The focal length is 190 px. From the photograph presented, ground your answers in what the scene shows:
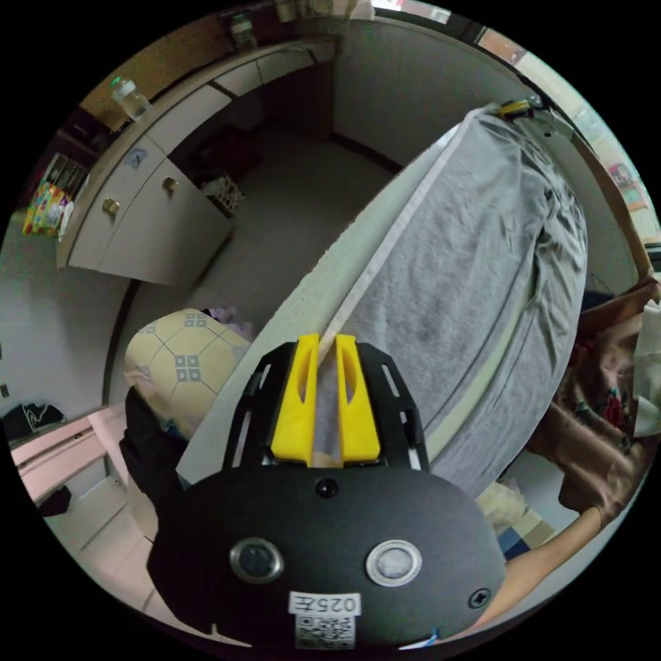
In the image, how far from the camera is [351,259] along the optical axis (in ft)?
0.486

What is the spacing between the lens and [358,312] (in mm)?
152

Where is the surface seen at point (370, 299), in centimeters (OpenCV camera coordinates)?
(2.9, -3.0, 15.2)

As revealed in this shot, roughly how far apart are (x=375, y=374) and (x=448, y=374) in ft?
0.384

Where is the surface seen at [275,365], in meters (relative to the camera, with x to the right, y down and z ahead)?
(-0.029, 0.014, 0.093)

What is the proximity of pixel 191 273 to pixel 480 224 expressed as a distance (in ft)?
3.349

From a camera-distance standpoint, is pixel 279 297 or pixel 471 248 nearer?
pixel 471 248

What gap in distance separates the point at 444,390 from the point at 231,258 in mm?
1029

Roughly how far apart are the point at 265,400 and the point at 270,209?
1067mm

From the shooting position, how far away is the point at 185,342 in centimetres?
37.4

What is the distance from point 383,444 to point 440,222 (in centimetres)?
20.0

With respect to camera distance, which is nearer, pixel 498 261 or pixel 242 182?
pixel 498 261

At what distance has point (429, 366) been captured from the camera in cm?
16.2

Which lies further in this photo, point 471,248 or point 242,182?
point 242,182

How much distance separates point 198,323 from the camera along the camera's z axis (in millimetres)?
423

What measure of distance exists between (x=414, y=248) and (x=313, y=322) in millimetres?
111

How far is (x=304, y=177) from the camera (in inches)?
32.63

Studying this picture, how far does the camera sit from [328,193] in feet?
2.758

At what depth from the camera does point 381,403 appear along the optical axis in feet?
0.251

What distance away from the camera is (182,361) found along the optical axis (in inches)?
13.79

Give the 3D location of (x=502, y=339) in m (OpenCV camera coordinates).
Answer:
(0.191, 0.002, 0.169)
